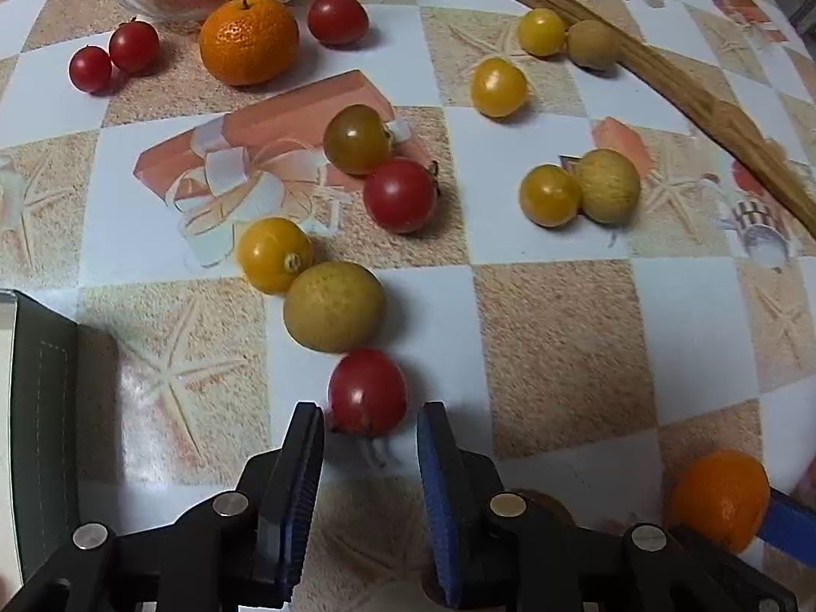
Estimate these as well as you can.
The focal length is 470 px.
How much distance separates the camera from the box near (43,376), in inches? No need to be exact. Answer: approximately 4 inches
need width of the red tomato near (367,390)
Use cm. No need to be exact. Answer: approximately 2 centimetres
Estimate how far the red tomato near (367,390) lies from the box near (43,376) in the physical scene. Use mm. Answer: approximately 92 millimetres
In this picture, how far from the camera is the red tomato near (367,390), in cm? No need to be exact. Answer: approximately 12 centimetres
